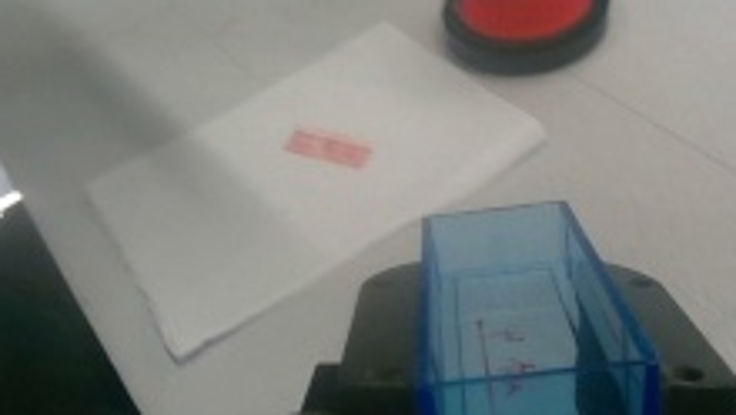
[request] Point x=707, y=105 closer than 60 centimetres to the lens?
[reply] Yes.
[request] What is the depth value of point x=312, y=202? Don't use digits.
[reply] Twenty-seven centimetres.
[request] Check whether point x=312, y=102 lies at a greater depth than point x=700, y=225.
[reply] Yes.
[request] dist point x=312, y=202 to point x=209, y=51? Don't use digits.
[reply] Twelve centimetres.
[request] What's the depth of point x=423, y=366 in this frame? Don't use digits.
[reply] Eight centimetres.
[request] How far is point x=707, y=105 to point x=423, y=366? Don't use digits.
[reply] Twenty-two centimetres.
